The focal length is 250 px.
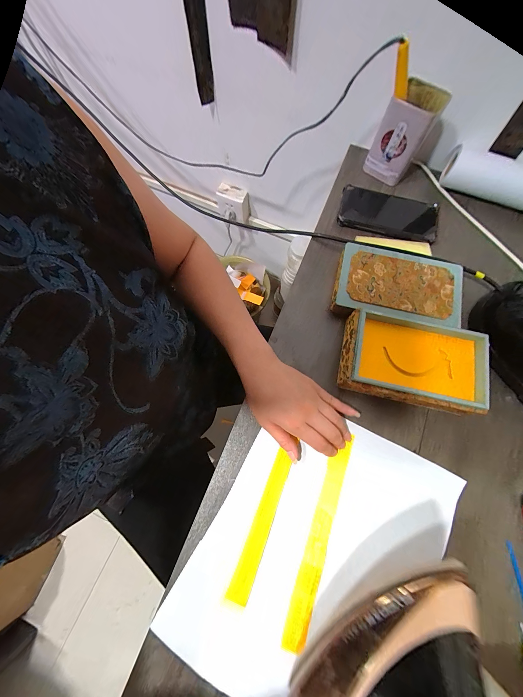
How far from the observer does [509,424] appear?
1.187 ft

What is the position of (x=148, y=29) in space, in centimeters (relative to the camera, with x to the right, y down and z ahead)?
(-21.8, -61.4, 49.0)

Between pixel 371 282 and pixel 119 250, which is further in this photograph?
pixel 371 282

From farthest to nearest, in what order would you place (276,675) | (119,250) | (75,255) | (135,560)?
(135,560)
(276,675)
(119,250)
(75,255)

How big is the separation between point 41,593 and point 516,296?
1530mm

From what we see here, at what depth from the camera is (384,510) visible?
0.335 meters

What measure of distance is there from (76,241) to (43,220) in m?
0.021

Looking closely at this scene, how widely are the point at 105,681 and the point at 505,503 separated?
1.266 metres

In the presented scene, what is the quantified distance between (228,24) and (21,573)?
156.3 centimetres

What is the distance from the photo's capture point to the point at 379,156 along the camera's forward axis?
1.407 feet

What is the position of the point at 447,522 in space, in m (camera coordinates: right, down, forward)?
(0.234, 0.220, 0.321)

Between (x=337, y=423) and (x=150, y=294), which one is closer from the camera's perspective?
(x=150, y=294)

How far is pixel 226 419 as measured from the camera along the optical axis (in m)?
1.046

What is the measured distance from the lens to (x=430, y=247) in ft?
1.413

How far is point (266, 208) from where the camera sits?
0.746m

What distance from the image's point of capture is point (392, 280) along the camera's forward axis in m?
0.382

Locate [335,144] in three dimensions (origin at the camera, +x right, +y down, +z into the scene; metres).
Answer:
(0.151, -0.413, 0.515)

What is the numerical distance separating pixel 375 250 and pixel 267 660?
54.3cm

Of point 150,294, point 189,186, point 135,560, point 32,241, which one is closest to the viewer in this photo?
point 32,241

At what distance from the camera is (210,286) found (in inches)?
13.94

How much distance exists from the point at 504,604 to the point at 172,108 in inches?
41.07

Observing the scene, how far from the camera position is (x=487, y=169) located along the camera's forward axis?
1.429 feet

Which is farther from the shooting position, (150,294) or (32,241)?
(150,294)
